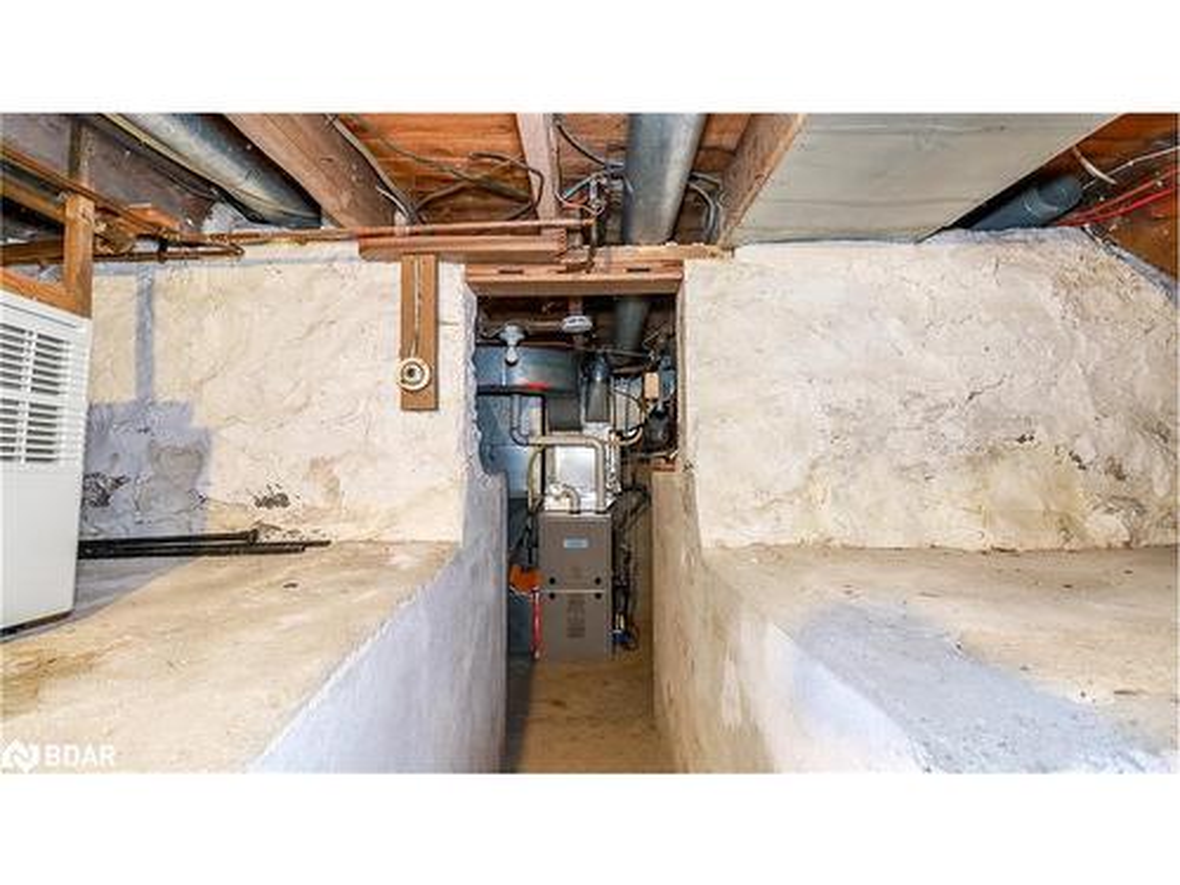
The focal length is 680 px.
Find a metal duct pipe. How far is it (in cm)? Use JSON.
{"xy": [652, 199], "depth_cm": 260.3}
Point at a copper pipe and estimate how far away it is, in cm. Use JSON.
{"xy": [400, 232], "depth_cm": 294.3}
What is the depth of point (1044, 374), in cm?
296.2
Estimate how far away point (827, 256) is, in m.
3.014
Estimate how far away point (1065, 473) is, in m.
2.934
